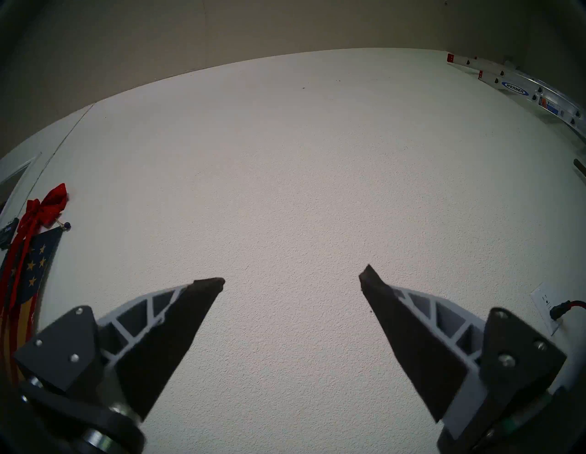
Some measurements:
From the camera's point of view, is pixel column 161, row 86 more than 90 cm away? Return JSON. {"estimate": true}
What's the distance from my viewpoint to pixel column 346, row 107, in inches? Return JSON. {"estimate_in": 35.6}
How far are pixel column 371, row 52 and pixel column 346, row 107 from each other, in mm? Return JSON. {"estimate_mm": 1165}
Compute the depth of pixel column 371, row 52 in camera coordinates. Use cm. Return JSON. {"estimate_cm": 157.6}
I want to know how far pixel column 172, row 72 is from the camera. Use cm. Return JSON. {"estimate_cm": 143.8}
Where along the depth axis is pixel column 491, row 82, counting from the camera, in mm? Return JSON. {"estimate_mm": 1148}
